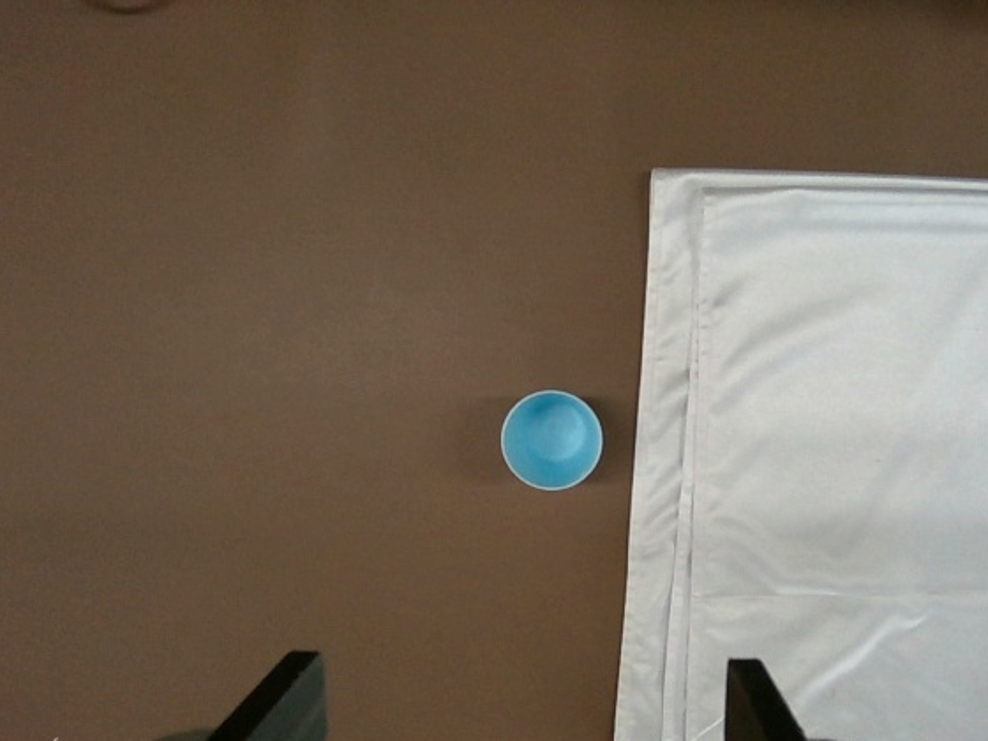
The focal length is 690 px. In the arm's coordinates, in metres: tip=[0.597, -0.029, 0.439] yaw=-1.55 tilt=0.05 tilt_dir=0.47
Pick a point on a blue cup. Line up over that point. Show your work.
Blue cup: at (551, 433)
Spot straight below the gripper: (568, 484)
Gap right in the picture ≈ -0.015 m
Gap up in the picture ≈ 0.041 m
Picture right, in the arm's axes = (cos(yaw), sin(yaw)) = (cos(-1.55), sin(-1.55)) = (0.021, -1.000)
Picture up, in the arm's axes = (-sin(yaw), cos(yaw)) = (1.000, 0.021)
Move = gap right × picture right + gap up × picture up = -0.015 × (0.021, -1.000) + 0.041 × (1.000, 0.021) = (0.041, 0.016) m
Goal = tip + move = (0.597, -0.029) + (0.041, 0.016) = (0.638, -0.013) m
Length of the move = √(0.041² + 0.016²) = 0.044 m
Lined up to begin with (within 0.02 m)? 0.044 ≥ 0.02, so no
